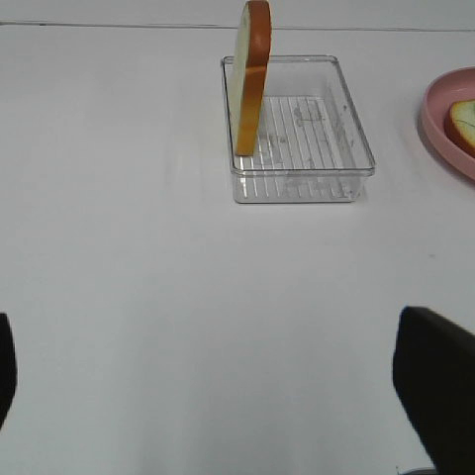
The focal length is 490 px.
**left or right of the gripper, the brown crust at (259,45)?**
Right

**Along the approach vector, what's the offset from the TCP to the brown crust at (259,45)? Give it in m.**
Roughly 0.36 m

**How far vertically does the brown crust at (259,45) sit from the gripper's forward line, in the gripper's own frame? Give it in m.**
Up 0.06 m

